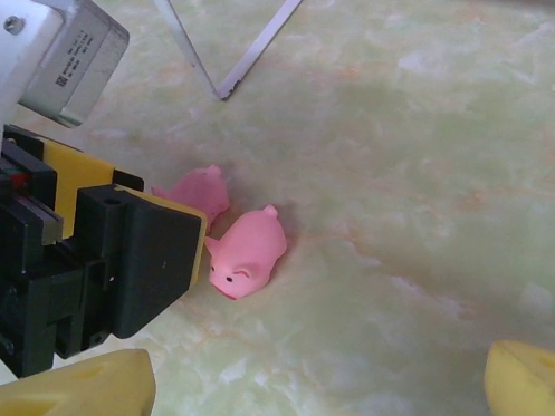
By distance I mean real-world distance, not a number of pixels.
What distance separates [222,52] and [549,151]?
0.770ft

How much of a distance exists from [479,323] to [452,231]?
0.154ft

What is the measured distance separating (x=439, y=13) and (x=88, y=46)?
0.24m

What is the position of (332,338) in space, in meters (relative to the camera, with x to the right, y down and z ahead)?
(0.026, 0.062, 0.207)

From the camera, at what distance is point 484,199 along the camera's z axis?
0.22 m

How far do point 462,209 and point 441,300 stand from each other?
50 millimetres

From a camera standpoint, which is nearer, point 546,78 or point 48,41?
point 48,41

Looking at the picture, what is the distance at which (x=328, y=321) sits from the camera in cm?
21.2

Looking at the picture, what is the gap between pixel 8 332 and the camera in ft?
0.52

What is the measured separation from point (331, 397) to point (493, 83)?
199 millimetres

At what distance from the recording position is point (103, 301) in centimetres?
18.2

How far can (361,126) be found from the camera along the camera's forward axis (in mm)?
261

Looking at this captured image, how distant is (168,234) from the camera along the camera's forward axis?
0.18m

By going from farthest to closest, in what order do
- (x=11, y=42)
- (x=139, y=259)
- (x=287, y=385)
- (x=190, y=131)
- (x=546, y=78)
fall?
(x=190, y=131), (x=546, y=78), (x=287, y=385), (x=139, y=259), (x=11, y=42)

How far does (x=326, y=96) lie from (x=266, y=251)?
120 mm

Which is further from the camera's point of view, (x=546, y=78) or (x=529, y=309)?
(x=546, y=78)

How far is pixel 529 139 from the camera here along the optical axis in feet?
0.74

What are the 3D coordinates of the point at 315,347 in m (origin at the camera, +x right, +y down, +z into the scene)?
(0.018, 0.066, 0.208)

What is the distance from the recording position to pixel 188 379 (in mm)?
219

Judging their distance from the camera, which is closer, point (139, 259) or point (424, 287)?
point (139, 259)

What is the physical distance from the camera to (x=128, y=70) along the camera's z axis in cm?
35.2

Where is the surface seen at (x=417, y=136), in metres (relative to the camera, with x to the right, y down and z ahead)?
(0.081, -0.042, 0.246)

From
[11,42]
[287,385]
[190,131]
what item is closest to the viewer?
[11,42]
